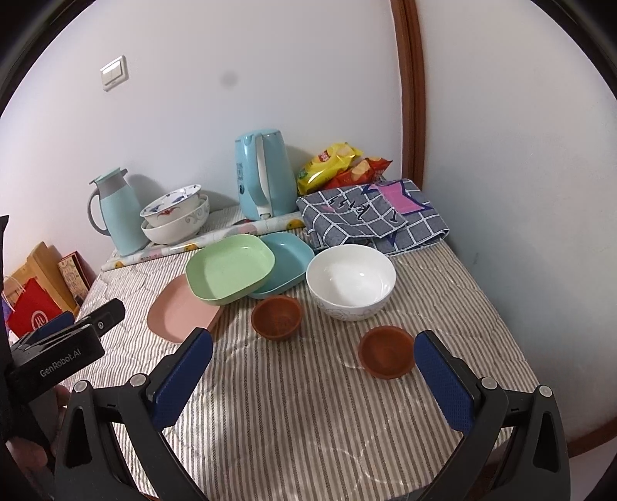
(1) Which is nearest the camera out of the spot at pixel 176,375 and the spot at pixel 248,388? Answer in a sentence.
Solution: Of the spot at pixel 176,375 and the spot at pixel 248,388, the shallower in depth is the spot at pixel 176,375.
(2) i need the depth for the spot at pixel 165,349
Roughly is fine. Answer in a sentence.
Solution: Looking through the camera, the spot at pixel 165,349 is about 31 cm away.
(3) Is distance camera to the spot at pixel 177,366 smaller than 3 cm? (yes/no)
Solution: No.
(4) For this image, determine the depth of the spot at pixel 259,359. Roughly is fine. Answer in a sentence.
Solution: The image puts the spot at pixel 259,359 at a depth of 29 cm.
(5) For this image, determine the depth of the spot at pixel 213,249. Roughly is fine. Tell me briefly.
Solution: The depth of the spot at pixel 213,249 is 41 cm.
(6) Could you estimate how far the spot at pixel 277,310 is from the camera? Roughly is fine. Answer in a sentence.
Solution: The range from the camera to the spot at pixel 277,310 is 34 cm.
(7) Using depth, how far is the spot at pixel 213,249 from the spot at pixel 177,366? Roughly is fine. Answer in a sentence.
Solution: As the crow flies, the spot at pixel 213,249 to the spot at pixel 177,366 is 36 cm.
